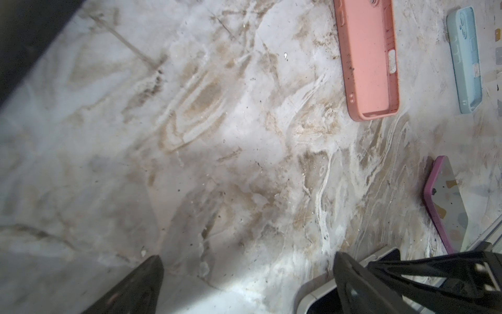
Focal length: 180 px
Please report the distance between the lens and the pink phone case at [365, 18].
18.0 cm

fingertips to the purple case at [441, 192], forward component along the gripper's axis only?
13.0 cm

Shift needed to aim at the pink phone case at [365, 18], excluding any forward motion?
12.3 cm right, 13.2 cm up

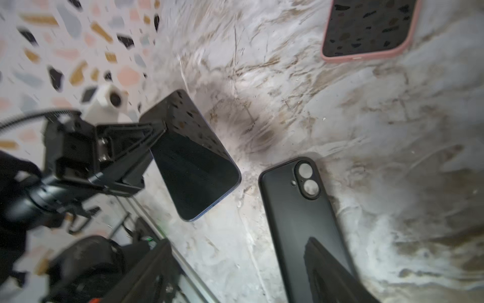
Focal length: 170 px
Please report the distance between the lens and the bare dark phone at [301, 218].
19.0 cm

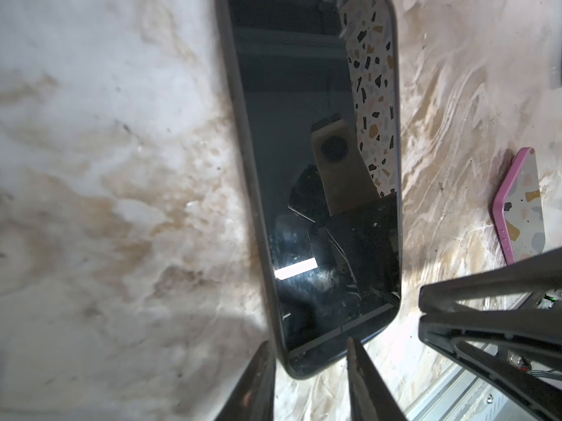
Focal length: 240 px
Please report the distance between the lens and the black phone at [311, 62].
9.6 cm

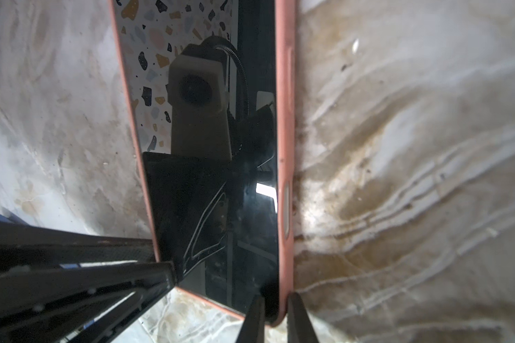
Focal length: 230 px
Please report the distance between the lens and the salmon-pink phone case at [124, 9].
8.5 cm

